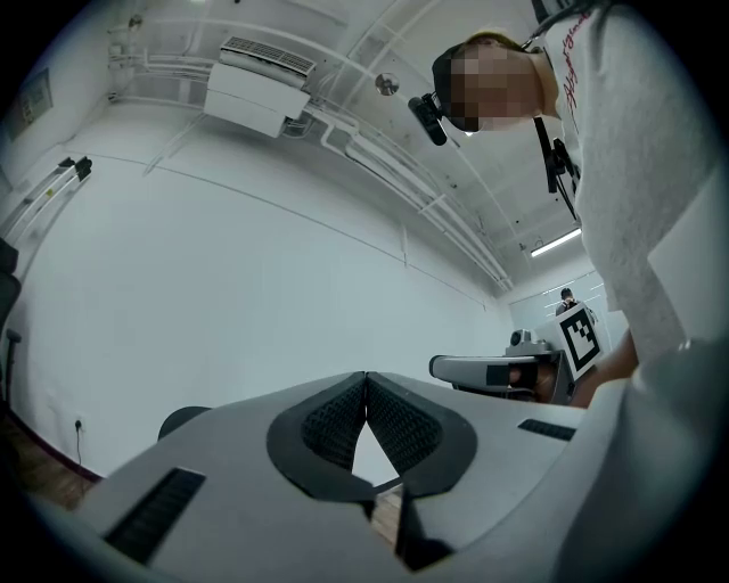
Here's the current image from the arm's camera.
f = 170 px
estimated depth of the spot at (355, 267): 148 centimeters
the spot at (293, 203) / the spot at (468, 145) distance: 264 centimeters
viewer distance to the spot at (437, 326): 188 centimeters
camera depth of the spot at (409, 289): 179 centimeters
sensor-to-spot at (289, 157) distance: 148 centimeters
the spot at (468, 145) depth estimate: 187 centimeters
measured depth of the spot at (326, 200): 155 centimeters
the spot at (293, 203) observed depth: 132 centimeters
